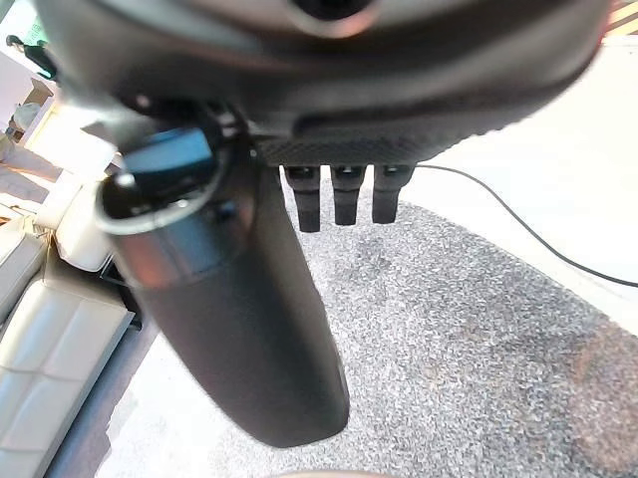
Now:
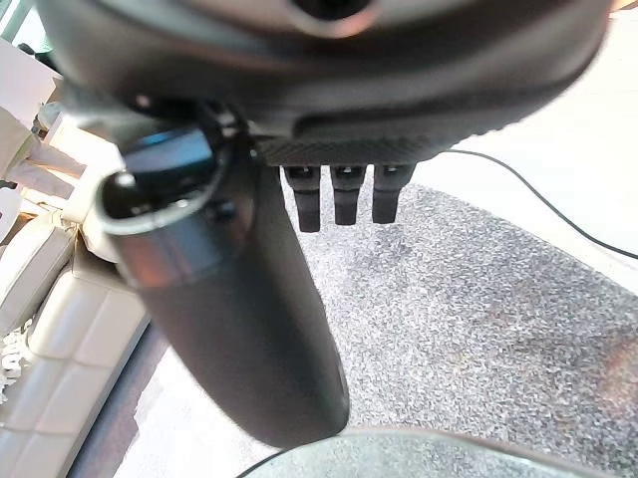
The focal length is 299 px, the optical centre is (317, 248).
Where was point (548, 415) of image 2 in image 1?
[521, 432]
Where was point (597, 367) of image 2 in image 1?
[567, 384]
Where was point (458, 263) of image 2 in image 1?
[435, 277]
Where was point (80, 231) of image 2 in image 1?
[54, 237]
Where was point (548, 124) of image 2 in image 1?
[521, 144]
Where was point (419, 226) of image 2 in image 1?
[398, 240]
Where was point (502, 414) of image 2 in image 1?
[477, 430]
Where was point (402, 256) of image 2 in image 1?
[381, 269]
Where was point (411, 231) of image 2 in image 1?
[390, 245]
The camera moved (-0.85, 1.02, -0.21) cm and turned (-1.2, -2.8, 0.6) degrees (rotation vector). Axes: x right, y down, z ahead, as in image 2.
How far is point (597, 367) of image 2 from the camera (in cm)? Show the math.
In image 1: (567, 384)
Lens distortion: small
With the camera's turn undone = (567, 384) rotated by (1.2, 2.8, -0.6) degrees = (592, 379)
Disparity in y = 379 − 367 = 12 px
Pixels from centre = 379 − 248 = 131 px
Depth = (focal length × move down − pixels from centre × move ahead) / disparity = (299 × 1.02 − 131 × (-0.21)) / 12 = (304.98 − (-27.51)) / 12 = 332.49 / 12 = 27.7 cm
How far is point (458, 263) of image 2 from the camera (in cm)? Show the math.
In image 1: (435, 277)
Lens distortion: small
With the camera's turn undone = (435, 277) rotated by (1.2, 2.8, -0.6) degrees = (452, 270)
Disparity in y = 270 − 263 = 7 px, too small to triangulate
Estimated depth ≈ 41.2 cm
